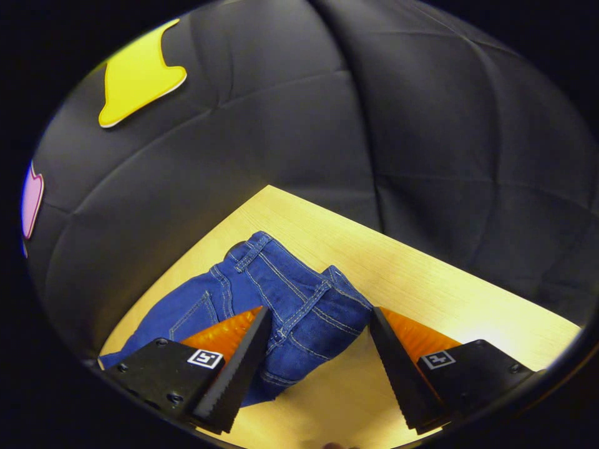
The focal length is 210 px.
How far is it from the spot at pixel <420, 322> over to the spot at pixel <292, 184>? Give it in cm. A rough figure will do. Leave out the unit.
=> 37
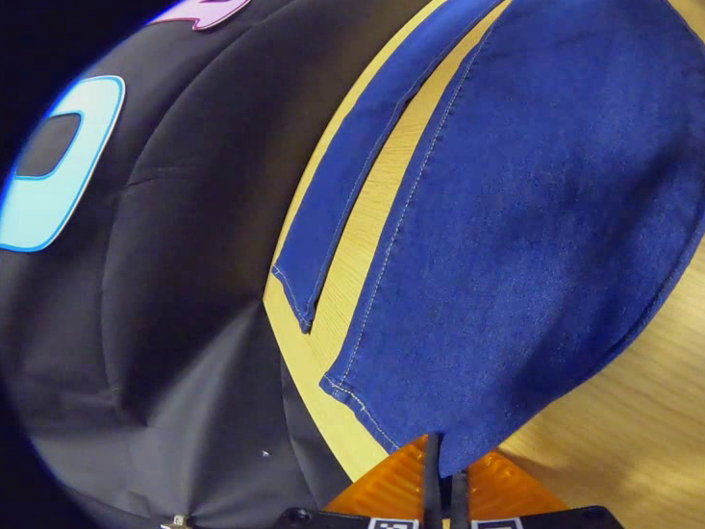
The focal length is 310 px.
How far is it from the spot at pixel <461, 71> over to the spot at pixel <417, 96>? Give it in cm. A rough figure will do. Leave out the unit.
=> 8
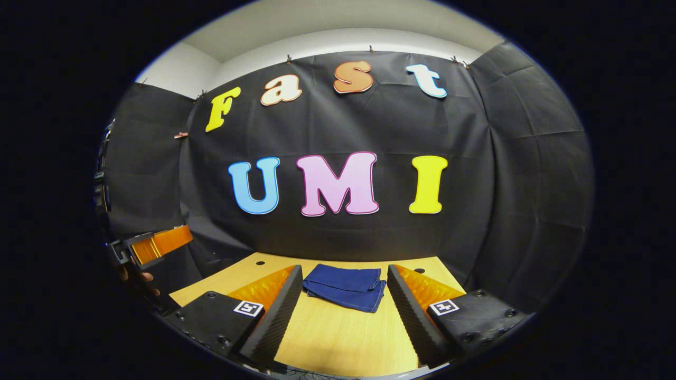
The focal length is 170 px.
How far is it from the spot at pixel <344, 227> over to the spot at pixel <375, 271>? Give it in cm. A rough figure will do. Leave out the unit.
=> 26
